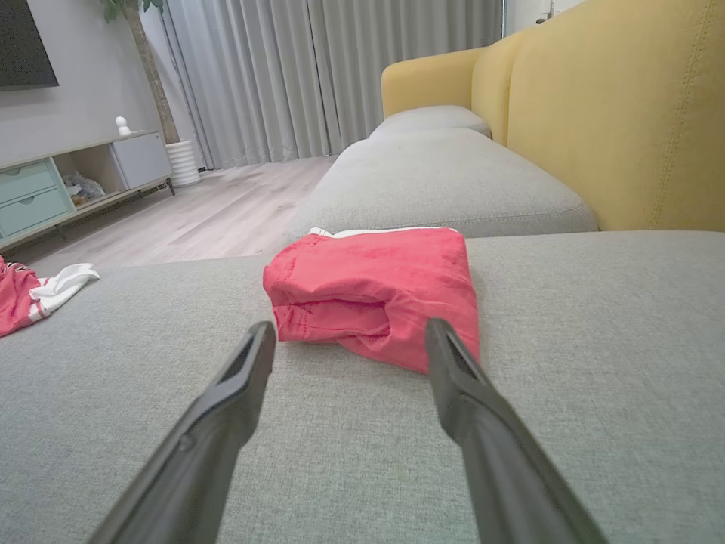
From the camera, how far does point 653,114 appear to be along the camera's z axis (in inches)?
21.08

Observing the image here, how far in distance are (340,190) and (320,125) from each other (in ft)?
10.40

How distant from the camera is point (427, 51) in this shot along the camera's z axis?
335.3 centimetres

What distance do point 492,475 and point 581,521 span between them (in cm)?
1.5

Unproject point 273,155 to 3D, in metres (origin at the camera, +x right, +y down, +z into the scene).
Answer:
(-0.925, -1.197, 3.901)

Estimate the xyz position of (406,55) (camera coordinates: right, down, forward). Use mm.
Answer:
(379, -1873, 3387)

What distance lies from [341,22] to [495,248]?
11.933 feet

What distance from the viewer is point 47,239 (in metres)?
2.31

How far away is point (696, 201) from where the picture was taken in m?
0.53

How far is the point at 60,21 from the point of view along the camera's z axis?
247.9cm

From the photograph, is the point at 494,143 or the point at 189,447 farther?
the point at 494,143

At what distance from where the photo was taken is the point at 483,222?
645 mm

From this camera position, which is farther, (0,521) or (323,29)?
(323,29)

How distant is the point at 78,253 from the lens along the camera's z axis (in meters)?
1.95

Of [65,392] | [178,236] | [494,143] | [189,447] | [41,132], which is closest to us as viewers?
[189,447]

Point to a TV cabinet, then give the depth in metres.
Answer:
(4, 205), 1.766 metres

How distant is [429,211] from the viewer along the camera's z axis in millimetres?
669

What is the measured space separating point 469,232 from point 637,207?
246mm
